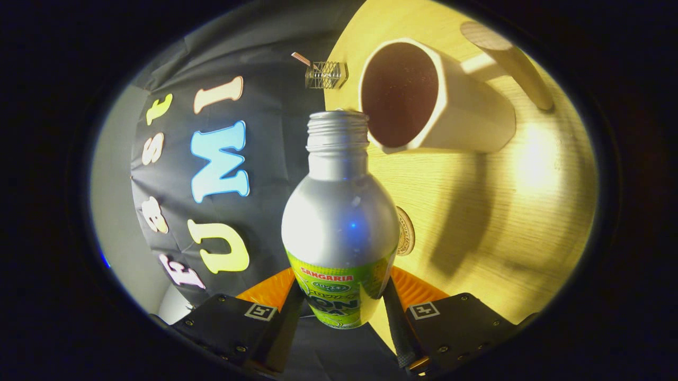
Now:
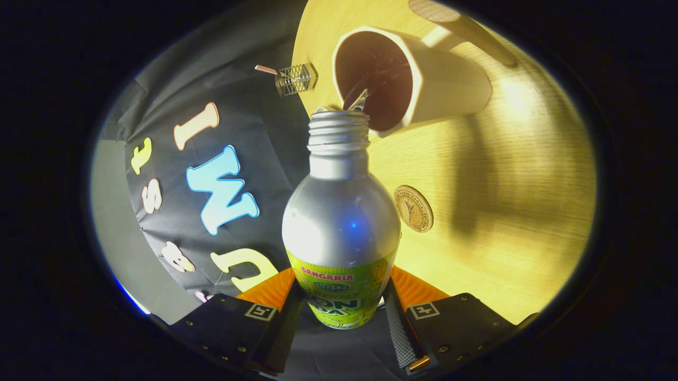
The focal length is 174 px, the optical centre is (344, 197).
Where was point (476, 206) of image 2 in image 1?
[458, 244]
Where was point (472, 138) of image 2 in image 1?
[477, 177]
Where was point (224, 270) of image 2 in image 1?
[197, 240]
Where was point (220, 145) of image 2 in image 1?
[233, 119]
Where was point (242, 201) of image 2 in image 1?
[236, 177]
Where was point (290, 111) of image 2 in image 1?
[310, 105]
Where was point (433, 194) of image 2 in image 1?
[420, 222]
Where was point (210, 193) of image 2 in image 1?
[207, 161]
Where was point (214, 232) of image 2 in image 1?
[199, 199]
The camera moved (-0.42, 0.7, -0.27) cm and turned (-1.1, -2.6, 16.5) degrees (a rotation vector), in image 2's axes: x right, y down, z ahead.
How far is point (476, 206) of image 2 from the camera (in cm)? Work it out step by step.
Same point in image 1: (458, 244)
Lens distortion: too large to triangulate
Depth ≈ 18.7 cm
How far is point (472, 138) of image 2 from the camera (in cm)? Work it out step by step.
Same point in image 1: (477, 177)
Lens distortion: too large to triangulate
Depth ≈ 14.9 cm
